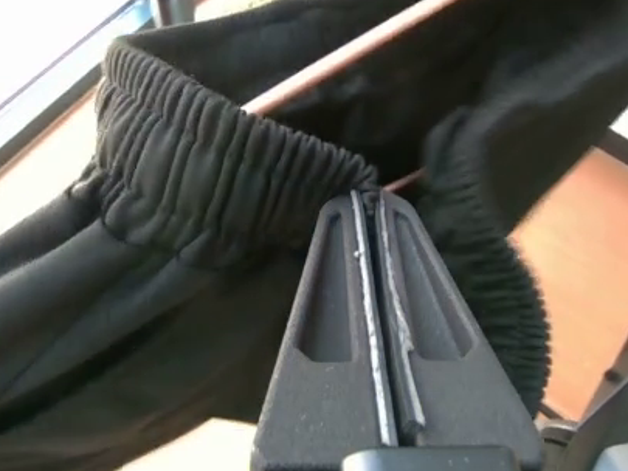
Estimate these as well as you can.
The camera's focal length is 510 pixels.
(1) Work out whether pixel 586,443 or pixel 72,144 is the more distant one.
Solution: pixel 72,144
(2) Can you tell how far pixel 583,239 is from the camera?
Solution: 1.37 meters
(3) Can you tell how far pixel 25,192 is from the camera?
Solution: 1.30 meters
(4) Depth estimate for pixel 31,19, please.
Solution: 1.33 meters
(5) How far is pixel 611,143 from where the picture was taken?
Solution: 1.42 meters
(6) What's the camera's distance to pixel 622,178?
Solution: 1.45 meters
